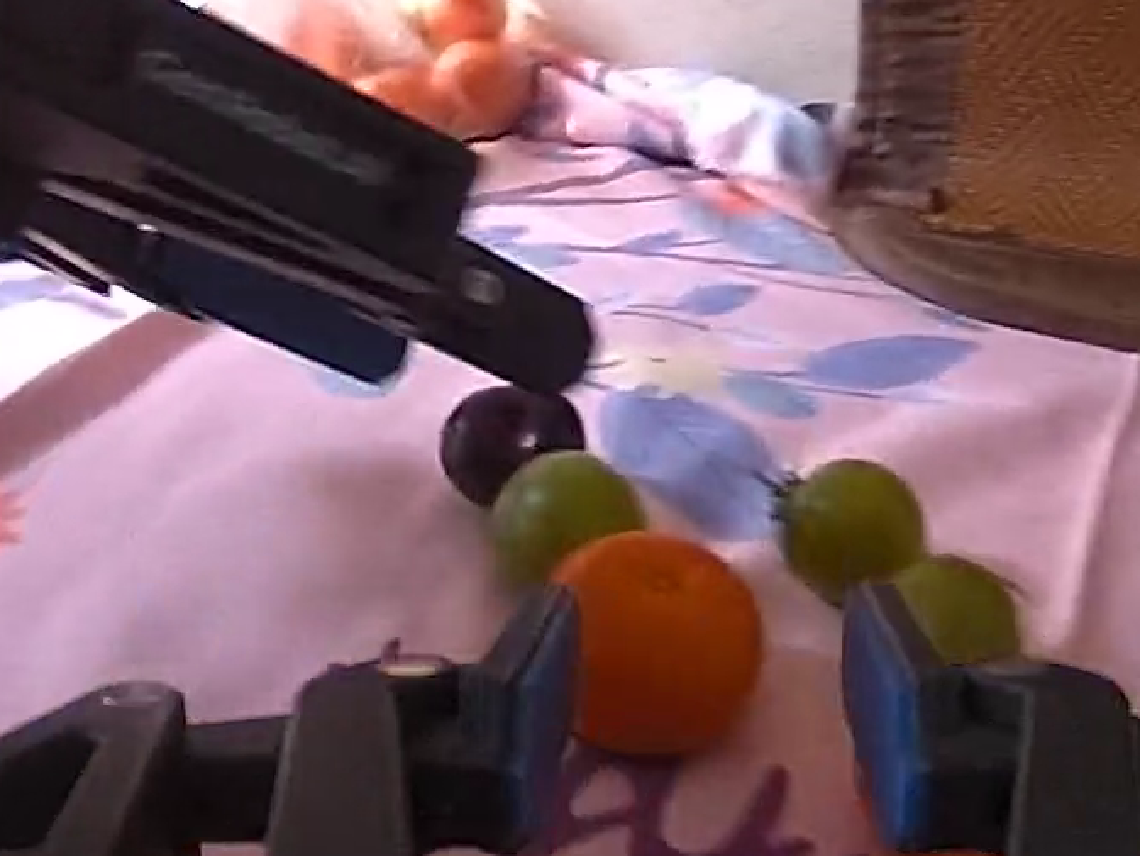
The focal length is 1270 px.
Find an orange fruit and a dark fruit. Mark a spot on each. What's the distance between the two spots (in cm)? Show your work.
Orange fruit: at (671, 622), depth ≈ 17.1 cm
Dark fruit: at (493, 431), depth ≈ 24.0 cm
Gap across the image ≈ 4.1 cm
Depth gap = 24.0 - 17.1 = 6.9 cm
Total distance = sqrt(gap across the image^2 + depth gap^2) = sqrt(4.1^2 + 6.9^2) = 8.0 cm
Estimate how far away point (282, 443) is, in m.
0.267
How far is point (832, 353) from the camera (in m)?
0.326
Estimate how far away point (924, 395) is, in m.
0.304
